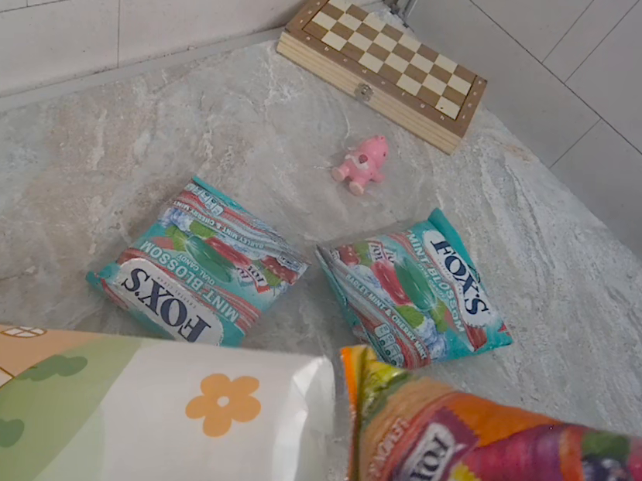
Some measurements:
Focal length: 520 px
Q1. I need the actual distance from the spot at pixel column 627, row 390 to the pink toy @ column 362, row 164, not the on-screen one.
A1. About 0.320 meters

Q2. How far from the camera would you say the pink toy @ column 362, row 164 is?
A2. About 0.572 meters

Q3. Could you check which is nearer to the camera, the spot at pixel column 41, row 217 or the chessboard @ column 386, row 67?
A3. The spot at pixel column 41, row 217

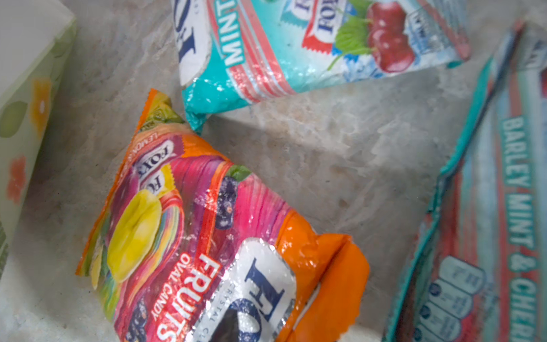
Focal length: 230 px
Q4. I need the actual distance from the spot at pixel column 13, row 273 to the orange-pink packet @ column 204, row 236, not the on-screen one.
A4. About 0.248 meters

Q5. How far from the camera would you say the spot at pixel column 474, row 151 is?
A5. About 0.086 meters

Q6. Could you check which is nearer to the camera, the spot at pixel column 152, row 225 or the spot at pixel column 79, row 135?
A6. The spot at pixel column 152, row 225

